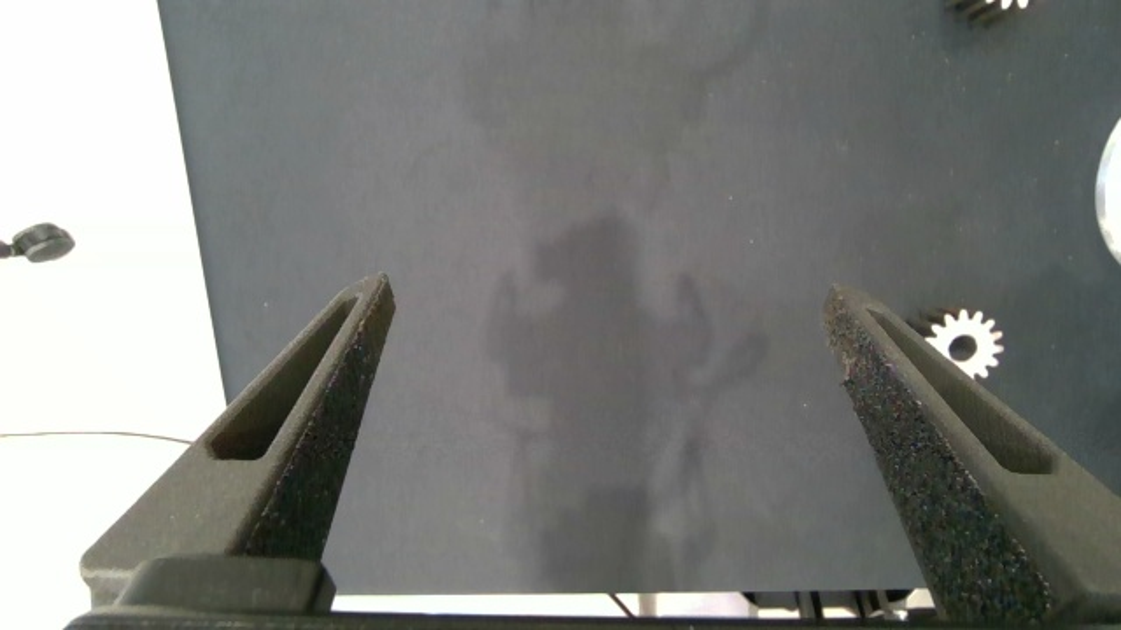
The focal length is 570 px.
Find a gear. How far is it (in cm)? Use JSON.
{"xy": [964, 338], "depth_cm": 30.9}
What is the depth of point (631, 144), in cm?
32.1
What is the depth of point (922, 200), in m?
0.32
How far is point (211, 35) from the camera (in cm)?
32.4
